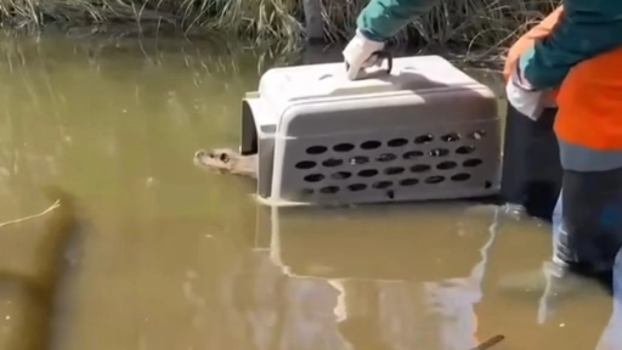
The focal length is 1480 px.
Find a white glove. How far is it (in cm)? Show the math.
Pixel: (525, 96)
Edges: (510, 77), (538, 118)
Apparent size = sqrt((538 - 510)^2 + (118 - 77)^2) = 50 px
Physical size ≈ 11.8 cm
Distance from the camera = focal length * physical size / apparent size = 1480 * 11.8 / 50 = 349.3 cm
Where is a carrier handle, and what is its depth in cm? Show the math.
Pixel: (380, 57)
Edges: (345, 63), (393, 60)
Apparent size = sqrt((393 - 345)^2 + (63 - 60)^2) = 48 px
Physical size ≈ 12.0 cm
Distance from the camera = focal length * physical size / apparent size = 1480 * 12.0 / 48 = 370.0 cm
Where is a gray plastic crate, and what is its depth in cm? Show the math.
Pixel: (372, 134)
Edges: (243, 134), (498, 134)
Apparent size = 498 - 243 = 255 px
Physical size ≈ 62.7 cm
Distance from the camera = focal length * physical size / apparent size = 1480 * 62.7 / 255 = 363.9 cm
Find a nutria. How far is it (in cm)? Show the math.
Pixel: (227, 162)
Edges: (194, 156), (256, 167)
Apparent size = sqrt((256 - 194)^2 + (167 - 156)^2) = 63 px
Physical size ≈ 16.7 cm
Distance from the camera = focal length * physical size / apparent size = 1480 * 16.7 / 63 = 392.3 cm
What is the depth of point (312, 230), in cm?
353.8
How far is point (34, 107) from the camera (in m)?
4.482
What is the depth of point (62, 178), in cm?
383.0
